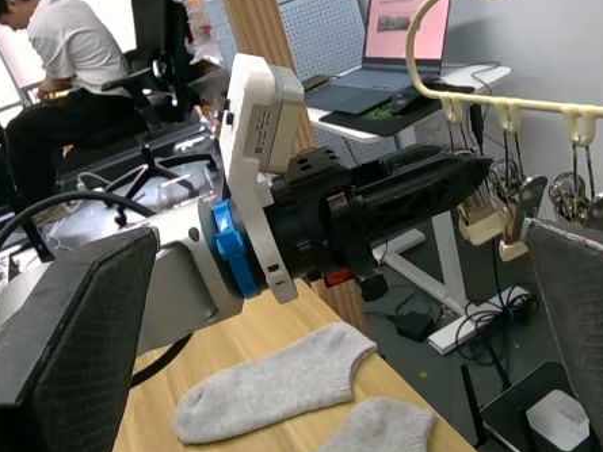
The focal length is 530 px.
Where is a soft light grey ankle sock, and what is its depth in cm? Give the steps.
Location: (304, 378)
Edge pixels: (176, 432), (375, 347)
Size in pixels = √((375 - 176)² + (432 - 347)²) = 216 px
Actual size ≈ 19.5 cm
Depth = focal length · actual size / size in pixels = 530 · 19.5 / 216 = 47.8 cm
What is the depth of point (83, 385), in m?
0.07
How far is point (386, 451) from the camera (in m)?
0.36
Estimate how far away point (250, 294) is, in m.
0.26
